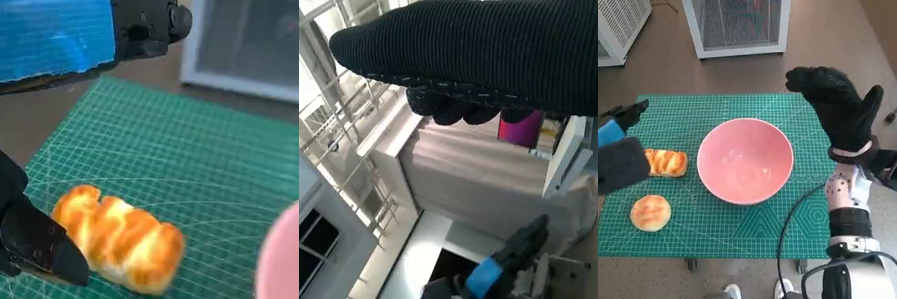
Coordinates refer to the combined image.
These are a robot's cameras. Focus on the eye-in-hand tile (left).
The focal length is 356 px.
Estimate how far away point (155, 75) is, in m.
0.500
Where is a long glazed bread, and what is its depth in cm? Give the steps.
Location: (119, 238)
Endpoints: (53, 209), (176, 270)
Size in the image = sqrt((176 - 53)**2 + (270 - 209)**2) = 137 px
Actual size ~ 11.0 cm
Distance from the camera = focal length * actual size / size in the image = 356 * 11.0 / 137 = 28.6 cm
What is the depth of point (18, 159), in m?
0.386
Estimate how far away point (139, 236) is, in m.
0.272
